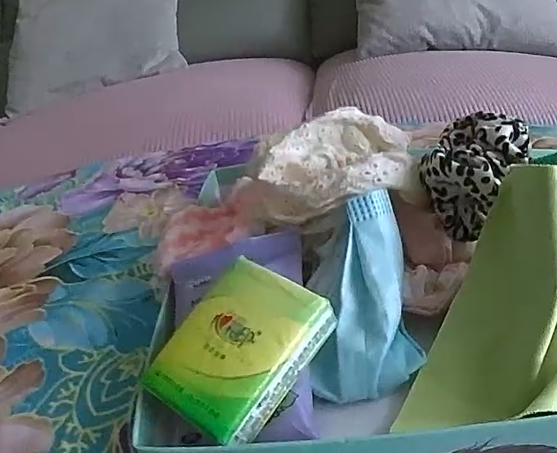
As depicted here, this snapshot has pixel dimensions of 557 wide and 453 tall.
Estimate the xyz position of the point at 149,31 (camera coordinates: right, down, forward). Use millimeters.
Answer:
(-257, -406, 940)

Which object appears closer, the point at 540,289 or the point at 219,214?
the point at 540,289

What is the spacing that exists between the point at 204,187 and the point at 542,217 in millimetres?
223

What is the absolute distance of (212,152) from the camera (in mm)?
492

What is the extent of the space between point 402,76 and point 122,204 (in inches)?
17.68

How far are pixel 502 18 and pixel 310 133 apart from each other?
746mm

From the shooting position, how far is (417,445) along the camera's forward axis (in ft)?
0.510

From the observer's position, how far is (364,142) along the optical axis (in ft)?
0.853

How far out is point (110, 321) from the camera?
0.911 ft

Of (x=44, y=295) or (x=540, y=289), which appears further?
(x=44, y=295)

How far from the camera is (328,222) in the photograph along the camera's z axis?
217 millimetres

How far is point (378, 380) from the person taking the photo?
0.192 metres

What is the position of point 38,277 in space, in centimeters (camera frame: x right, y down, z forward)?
(-17.6, 2.6, 34.1)

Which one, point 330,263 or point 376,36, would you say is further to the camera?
point 376,36

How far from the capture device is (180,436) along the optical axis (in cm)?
18.9

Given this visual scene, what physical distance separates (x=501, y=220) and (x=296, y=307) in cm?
9.2

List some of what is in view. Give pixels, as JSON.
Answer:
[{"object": "purple packet", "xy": [216, 267]}]

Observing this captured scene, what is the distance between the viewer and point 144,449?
0.528ft
